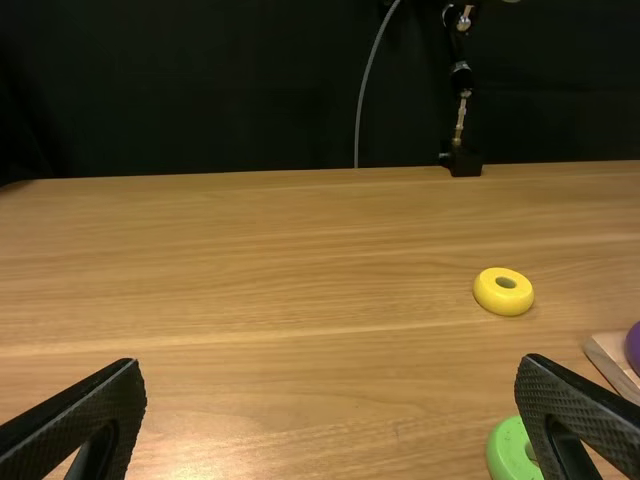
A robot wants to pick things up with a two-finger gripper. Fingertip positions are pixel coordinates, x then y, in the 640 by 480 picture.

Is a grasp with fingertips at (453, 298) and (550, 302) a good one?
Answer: Yes

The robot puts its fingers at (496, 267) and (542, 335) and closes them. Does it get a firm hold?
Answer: Yes

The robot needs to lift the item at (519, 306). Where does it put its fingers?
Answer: [[460, 285], [544, 311]]

